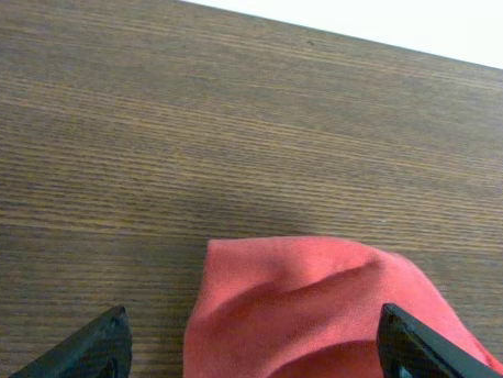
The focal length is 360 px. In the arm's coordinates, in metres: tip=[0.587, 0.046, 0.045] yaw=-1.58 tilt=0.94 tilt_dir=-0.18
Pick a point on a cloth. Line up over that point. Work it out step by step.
Cloth: at (295, 291)
Spot straight below the gripper: (225, 339)
Error right in the picture ≈ 0.028 m
Error up in the picture ≈ 0.018 m
Picture right, in the arm's axes = (cos(yaw), sin(yaw)) = (cos(-1.58), sin(-1.58)) = (-0.009, -1.000)
Picture up, in the arm's axes = (-sin(yaw), cos(yaw)) = (1.000, -0.009)
Move = error right × picture right + error up × picture up = 0.028 × (-0.009, -1.000) + 0.018 × (1.000, -0.009) = (0.018, -0.028) m
New position = tip + move = (0.587, 0.046) + (0.018, -0.028) = (0.605, 0.018) m
Distance to move = √(0.018² + (-0.028)²) = 0.033 m
Already lined up (within 0.02 m)? 0.033 ≥ 0.02, so no
